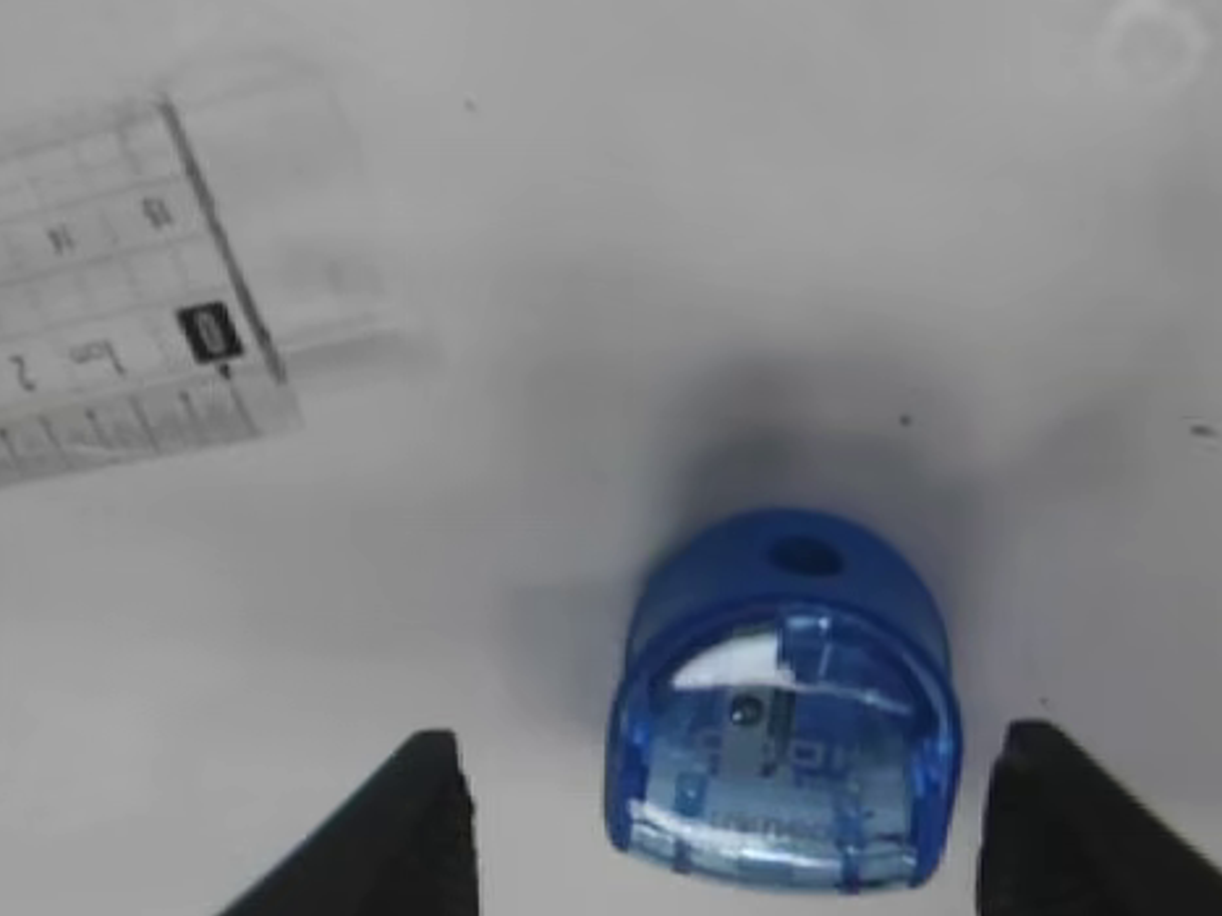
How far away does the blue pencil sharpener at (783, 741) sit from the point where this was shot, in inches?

About 5 inches

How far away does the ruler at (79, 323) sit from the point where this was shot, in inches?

About 4 inches

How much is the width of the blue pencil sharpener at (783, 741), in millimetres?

About 33 millimetres

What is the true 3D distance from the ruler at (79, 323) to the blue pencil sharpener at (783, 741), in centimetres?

About 7 centimetres

